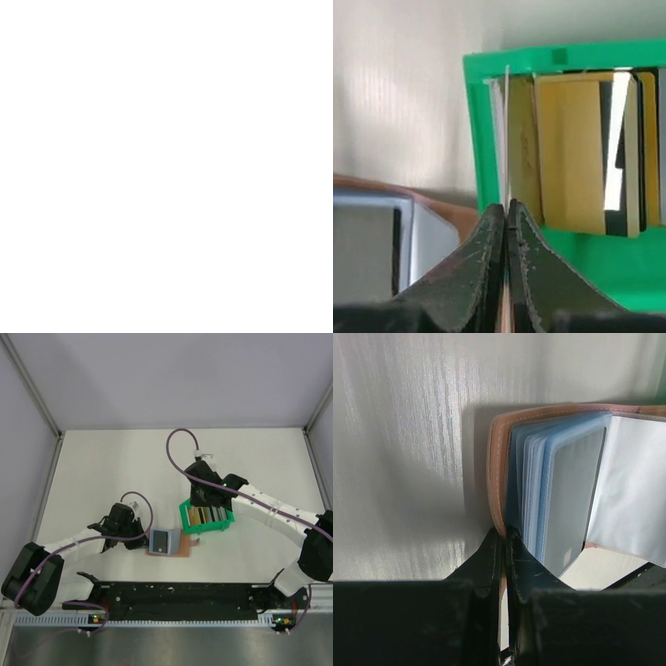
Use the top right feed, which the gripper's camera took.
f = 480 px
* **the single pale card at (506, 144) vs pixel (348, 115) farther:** pixel (348, 115)
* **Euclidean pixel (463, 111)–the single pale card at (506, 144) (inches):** 2.4
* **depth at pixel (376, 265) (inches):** 12.5
